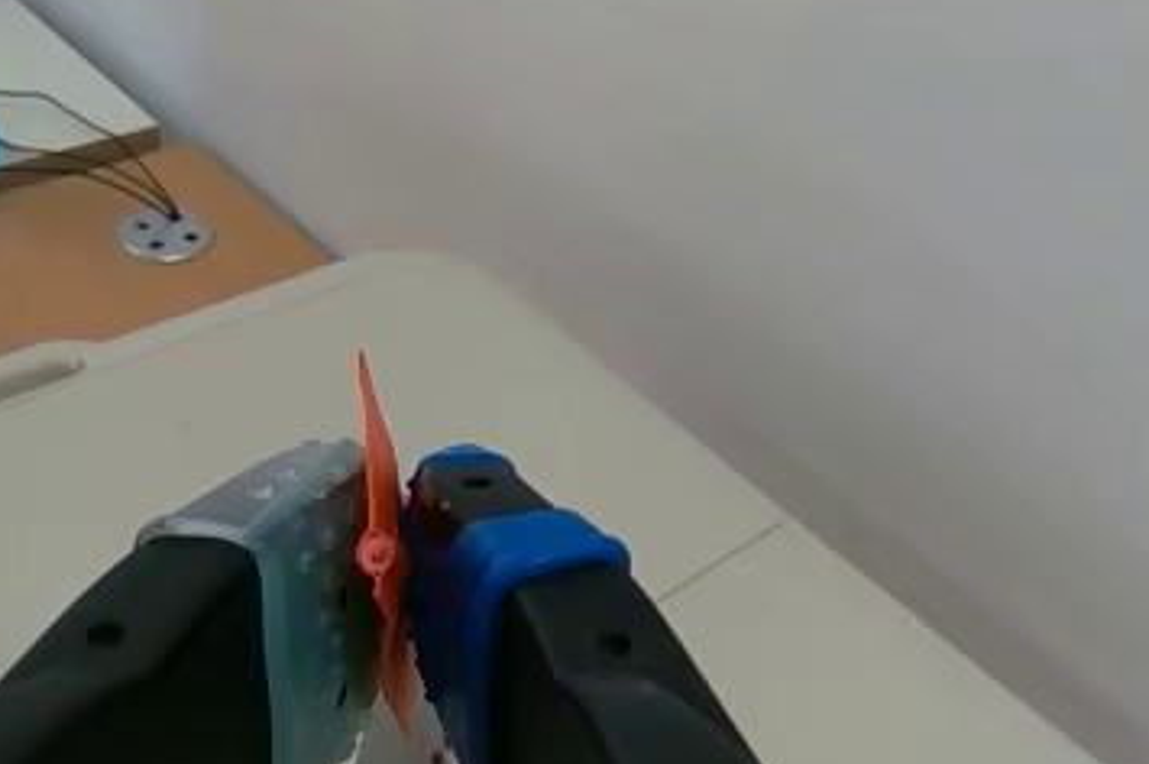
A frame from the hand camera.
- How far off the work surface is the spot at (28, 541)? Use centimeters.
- 0.0 cm
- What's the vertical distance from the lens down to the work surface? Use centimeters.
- 40.9 cm
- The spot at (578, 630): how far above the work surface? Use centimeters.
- 33.7 cm
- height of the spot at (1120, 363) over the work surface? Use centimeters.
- 7.3 cm
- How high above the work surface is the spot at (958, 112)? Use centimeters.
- 14.0 cm
